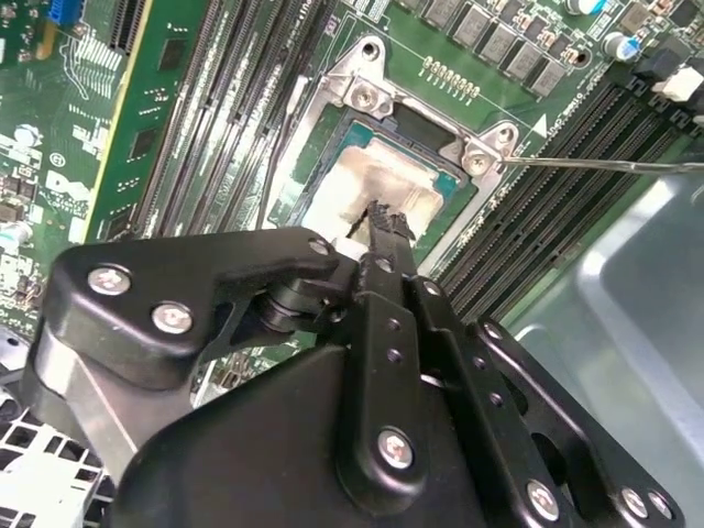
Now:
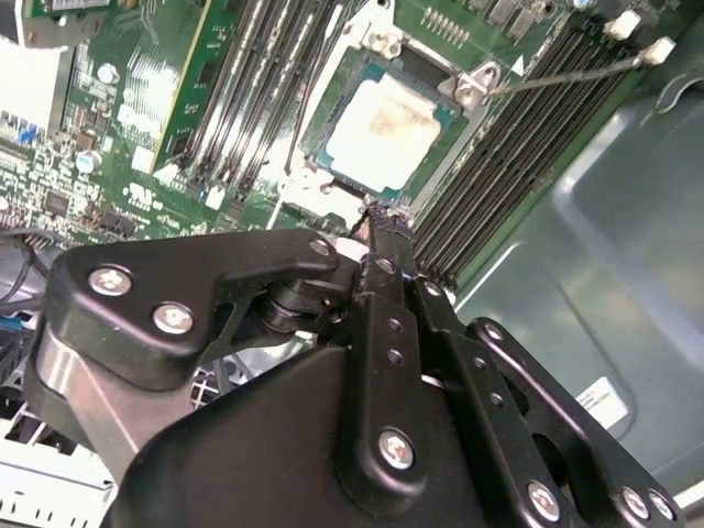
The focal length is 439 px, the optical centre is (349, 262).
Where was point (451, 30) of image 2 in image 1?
[457, 83]
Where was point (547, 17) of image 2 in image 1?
[579, 67]
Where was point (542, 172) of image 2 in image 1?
[567, 248]
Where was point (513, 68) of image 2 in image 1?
[534, 128]
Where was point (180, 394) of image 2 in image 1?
on the gripper
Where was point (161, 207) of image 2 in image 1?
hidden
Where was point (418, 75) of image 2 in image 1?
[415, 137]
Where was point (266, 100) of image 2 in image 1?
[227, 166]
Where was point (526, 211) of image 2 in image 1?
[545, 289]
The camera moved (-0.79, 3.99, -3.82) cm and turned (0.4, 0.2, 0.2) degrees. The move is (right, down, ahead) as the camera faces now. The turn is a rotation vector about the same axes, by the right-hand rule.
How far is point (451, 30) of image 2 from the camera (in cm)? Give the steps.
In image 1: (457, 83)
Lens distortion: small
Without the rotation = (457, 83) rotated by (-0.4, -0.2, -0.2) degrees = (454, 86)
Disparity in y = 86 - 30 = 56 px
Pixels from centre = 86 - 262 = -176 px
Depth = (focal length * move down - pixels from centre * move ahead) / disparity = (439 * 3.99 - (-176) * (-3.82)) / 56 = (1751.61 - 672.32) / 56 = 1079.29 / 56 = 19.3 cm
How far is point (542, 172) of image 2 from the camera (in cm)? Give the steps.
In image 1: (567, 248)
Lens distortion: small
Without the rotation = (567, 248) rotated by (-0.4, -0.2, -0.2) degrees = (565, 250)
Disparity in y = 250 - 172 = 78 px
Pixels from centre = 250 - 262 = -12 px
Depth = (focal length * move down - pixels from centre * move ahead) / disparity = (439 * 3.99 - (-12) * (-3.82)) / 78 = (1751.61 - 45.84) / 78 = 1705.77 / 78 = 21.9 cm
